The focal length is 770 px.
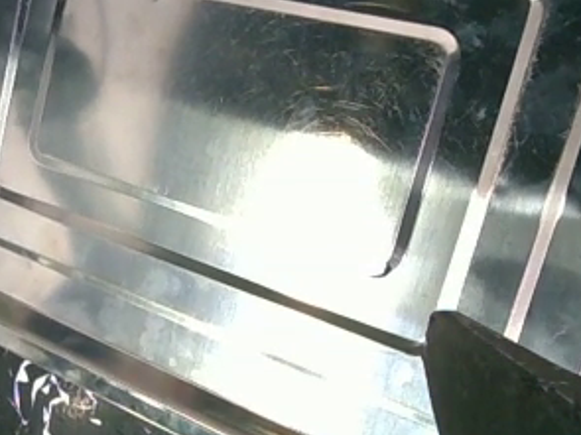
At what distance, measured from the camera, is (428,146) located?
272 millimetres

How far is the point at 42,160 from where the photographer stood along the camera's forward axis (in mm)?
340

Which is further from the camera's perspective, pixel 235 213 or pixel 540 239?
pixel 235 213

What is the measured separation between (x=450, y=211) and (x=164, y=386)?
0.134 m

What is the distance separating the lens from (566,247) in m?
0.256

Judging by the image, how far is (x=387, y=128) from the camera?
277 millimetres

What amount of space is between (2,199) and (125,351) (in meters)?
0.095

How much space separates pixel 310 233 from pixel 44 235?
5.05 inches

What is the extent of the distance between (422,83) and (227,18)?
0.268 feet

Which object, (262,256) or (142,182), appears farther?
(142,182)

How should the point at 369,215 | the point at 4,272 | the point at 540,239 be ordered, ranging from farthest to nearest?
the point at 4,272, the point at 369,215, the point at 540,239

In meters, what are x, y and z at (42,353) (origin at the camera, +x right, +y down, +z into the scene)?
(-0.111, 0.060, 0.333)

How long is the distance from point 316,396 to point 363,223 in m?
0.067

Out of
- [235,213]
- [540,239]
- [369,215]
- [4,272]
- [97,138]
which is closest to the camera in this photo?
[540,239]

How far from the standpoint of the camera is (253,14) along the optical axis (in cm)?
29.6

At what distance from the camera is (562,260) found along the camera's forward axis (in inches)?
10.08

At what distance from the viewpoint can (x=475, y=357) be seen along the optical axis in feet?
0.406

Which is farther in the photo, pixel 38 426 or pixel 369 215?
pixel 38 426

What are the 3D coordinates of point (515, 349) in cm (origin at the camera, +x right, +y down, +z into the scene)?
(3.4, 2.0, 12.1)

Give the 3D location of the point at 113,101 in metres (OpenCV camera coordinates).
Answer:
(-0.076, -0.050, 0.323)

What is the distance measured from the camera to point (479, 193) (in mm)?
266

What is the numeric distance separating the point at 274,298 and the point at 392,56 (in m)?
0.099

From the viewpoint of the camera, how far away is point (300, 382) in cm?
29.2
